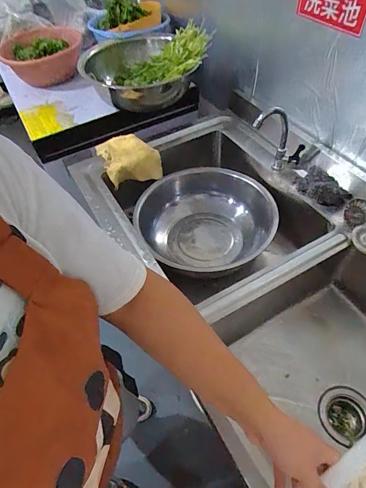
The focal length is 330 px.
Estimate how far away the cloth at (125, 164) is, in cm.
99.2
